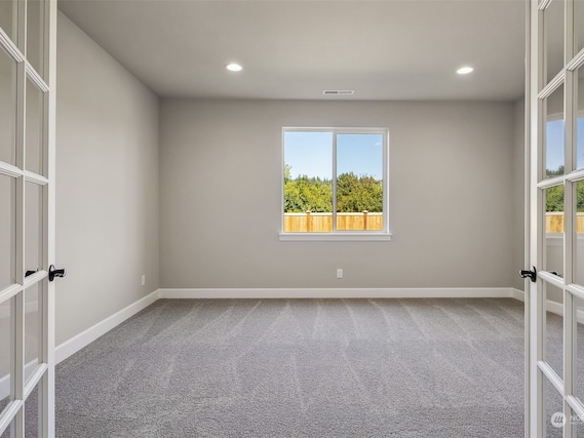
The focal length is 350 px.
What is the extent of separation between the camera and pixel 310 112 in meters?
4.63

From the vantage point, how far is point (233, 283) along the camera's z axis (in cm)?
462

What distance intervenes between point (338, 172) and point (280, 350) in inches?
104

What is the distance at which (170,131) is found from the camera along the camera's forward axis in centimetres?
460

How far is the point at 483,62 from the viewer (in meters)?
3.42

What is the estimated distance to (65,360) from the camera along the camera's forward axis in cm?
267

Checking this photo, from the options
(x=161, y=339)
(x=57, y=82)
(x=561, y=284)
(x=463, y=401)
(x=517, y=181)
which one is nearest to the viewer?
(x=561, y=284)

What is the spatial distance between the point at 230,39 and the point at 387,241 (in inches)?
120

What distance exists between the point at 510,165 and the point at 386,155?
64.4 inches

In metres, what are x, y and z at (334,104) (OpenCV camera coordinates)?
(0.56, -1.52, 4.62)

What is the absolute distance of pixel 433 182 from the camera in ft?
15.2

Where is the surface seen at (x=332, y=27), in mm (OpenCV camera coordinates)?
(321, -1532, 2793)

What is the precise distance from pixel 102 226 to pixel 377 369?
268 centimetres

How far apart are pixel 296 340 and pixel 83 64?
2.96m

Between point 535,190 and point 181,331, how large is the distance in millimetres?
3049

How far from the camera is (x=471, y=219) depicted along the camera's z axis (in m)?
4.63

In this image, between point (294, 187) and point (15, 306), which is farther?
point (294, 187)

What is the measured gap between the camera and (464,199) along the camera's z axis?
4.64 m

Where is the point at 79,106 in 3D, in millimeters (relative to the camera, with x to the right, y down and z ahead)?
(-1742, -927, 2914)

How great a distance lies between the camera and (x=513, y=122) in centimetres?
458

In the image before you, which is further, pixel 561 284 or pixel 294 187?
pixel 294 187

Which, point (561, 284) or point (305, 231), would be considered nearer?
point (561, 284)

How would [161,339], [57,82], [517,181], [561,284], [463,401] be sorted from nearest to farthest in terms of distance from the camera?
[561,284]
[463,401]
[57,82]
[161,339]
[517,181]
